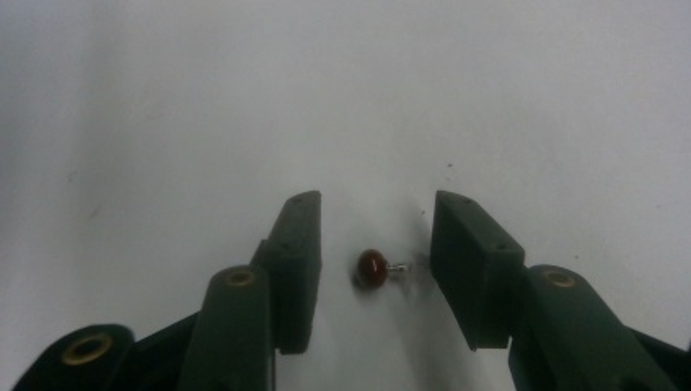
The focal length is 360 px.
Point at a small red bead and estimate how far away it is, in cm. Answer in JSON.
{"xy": [372, 272], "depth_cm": 10.3}
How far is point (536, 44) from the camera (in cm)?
15.8
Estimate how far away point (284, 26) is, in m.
0.165
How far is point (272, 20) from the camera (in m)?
0.168
